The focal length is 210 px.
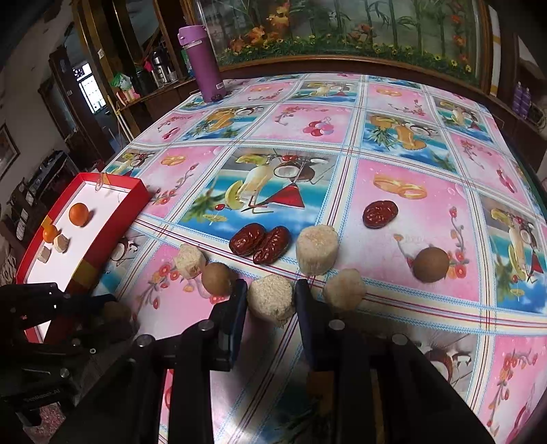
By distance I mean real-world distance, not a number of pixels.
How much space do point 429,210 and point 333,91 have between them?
315 mm

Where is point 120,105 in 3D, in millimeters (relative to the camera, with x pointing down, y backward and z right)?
(-1140, -1291, -1370)

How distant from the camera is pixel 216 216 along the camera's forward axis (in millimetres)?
176

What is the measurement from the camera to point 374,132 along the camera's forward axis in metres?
0.217

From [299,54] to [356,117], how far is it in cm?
102.4

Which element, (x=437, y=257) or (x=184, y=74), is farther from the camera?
(x=184, y=74)

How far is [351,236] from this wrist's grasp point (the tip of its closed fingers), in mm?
65

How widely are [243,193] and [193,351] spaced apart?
14.8 centimetres

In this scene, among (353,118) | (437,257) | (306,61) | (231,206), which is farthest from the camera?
(306,61)

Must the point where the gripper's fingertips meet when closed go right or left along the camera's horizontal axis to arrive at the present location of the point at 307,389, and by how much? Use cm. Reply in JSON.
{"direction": "right", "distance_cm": 1.8}

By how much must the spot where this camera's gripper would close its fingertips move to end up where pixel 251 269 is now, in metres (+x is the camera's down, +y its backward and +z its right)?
(-0.011, -0.009, -0.014)

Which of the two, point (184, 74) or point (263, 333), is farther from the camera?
point (184, 74)

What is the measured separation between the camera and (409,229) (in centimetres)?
13.2

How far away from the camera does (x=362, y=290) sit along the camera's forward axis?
0.343 ft

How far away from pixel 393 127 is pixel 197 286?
29.0 centimetres

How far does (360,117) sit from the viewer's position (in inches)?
9.63

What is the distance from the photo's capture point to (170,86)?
1.080m

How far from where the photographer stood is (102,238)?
161 mm

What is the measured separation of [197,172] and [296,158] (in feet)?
0.369

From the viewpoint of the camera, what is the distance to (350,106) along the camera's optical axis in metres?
0.272

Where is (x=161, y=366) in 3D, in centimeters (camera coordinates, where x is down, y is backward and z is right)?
(5.2, -6.0, -4.2)

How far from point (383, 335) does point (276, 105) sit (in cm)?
34.8

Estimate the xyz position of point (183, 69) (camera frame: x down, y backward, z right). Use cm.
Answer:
(-113.3, -105.4, -61.3)

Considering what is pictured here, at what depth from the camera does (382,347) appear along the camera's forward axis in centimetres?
6.3

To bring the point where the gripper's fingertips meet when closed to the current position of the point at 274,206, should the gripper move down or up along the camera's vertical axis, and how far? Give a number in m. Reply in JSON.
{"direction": "up", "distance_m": 0.056}

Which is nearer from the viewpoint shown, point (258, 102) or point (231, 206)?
point (231, 206)

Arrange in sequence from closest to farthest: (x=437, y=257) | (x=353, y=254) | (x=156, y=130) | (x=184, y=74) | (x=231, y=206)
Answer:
1. (x=437, y=257)
2. (x=353, y=254)
3. (x=231, y=206)
4. (x=156, y=130)
5. (x=184, y=74)
